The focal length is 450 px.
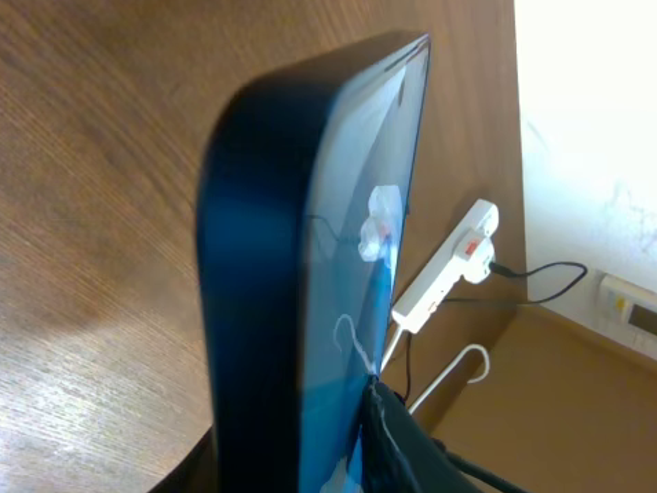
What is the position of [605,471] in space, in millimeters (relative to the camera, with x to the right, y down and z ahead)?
(475, 387, 769)

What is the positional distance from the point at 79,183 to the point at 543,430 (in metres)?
0.885

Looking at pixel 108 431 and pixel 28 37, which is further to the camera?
pixel 108 431

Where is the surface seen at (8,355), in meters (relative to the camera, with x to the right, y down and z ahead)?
(-0.194, 0.067, 0.265)

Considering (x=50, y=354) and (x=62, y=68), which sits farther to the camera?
(x=50, y=354)

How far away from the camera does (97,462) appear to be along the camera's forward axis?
34.5 cm

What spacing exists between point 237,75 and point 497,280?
0.648 metres

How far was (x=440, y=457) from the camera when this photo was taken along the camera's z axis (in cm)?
6.2

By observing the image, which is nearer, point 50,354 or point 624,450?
point 50,354

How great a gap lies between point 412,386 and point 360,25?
0.562m

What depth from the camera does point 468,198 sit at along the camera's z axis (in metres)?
0.594

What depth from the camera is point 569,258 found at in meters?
0.768

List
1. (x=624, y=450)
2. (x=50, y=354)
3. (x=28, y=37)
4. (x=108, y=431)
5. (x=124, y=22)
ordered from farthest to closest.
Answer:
(x=624, y=450) > (x=108, y=431) > (x=50, y=354) > (x=124, y=22) > (x=28, y=37)

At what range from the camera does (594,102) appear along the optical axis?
514 mm

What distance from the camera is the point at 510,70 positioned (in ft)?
1.749

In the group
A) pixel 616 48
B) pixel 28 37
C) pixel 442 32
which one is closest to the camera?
pixel 28 37

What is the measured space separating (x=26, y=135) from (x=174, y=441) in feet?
0.943

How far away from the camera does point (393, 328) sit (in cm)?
58.5

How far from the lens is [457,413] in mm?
910

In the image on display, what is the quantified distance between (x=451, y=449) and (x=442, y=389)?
14.2 cm

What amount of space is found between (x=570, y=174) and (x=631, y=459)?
51.8 centimetres

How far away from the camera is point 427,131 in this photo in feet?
1.539

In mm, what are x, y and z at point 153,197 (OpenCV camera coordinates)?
(-114, -32, 288)
